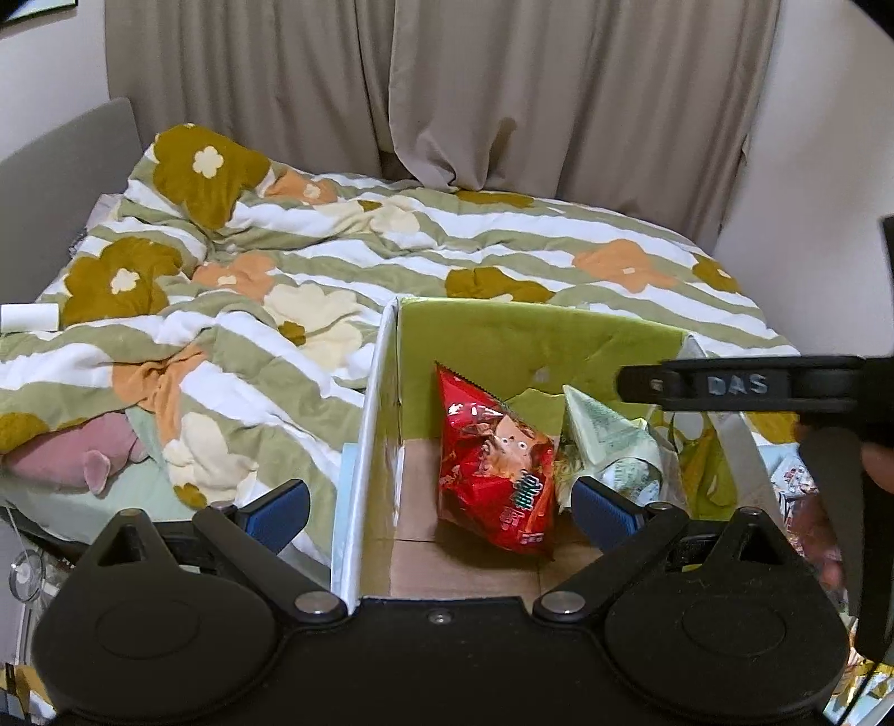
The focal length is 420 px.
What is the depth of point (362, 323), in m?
0.674
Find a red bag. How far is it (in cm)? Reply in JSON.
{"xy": [495, 482], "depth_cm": 24.0}
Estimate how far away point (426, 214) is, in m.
0.938
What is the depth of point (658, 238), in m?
1.004
